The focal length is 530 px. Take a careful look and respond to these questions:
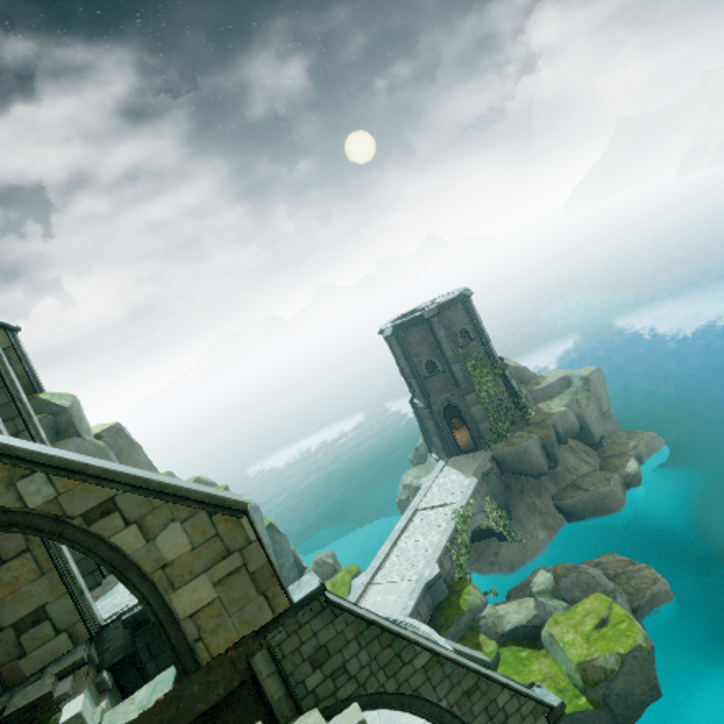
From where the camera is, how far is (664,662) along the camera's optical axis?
73.2ft

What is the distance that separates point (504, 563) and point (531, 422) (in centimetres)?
918

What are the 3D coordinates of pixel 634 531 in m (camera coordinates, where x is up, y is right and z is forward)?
(-9.87, 16.29, 31.98)

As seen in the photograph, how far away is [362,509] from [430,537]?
34.9 metres

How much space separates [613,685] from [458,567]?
27.4 ft

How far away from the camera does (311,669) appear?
11.4 meters

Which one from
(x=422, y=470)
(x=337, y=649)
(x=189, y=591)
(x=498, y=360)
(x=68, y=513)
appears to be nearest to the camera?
(x=68, y=513)

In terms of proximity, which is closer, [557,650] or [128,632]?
[128,632]

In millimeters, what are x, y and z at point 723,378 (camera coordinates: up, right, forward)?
(-1559, 39126, 55994)

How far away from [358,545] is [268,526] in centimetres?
1801

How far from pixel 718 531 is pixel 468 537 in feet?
60.1

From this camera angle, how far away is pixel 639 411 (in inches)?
2315

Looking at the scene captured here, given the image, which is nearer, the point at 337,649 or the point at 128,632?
the point at 337,649

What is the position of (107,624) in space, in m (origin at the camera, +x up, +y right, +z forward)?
(-6.55, -6.41, 14.35)

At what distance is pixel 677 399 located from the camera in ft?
189

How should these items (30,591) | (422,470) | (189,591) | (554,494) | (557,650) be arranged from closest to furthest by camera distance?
1. (189,591)
2. (30,591)
3. (557,650)
4. (554,494)
5. (422,470)

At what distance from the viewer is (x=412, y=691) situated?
1223 centimetres

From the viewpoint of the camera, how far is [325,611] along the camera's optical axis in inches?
456

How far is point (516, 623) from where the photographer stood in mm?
22553

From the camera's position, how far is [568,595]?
2438cm

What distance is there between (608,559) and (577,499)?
468cm

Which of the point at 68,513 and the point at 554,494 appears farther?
the point at 554,494

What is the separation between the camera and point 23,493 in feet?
31.8
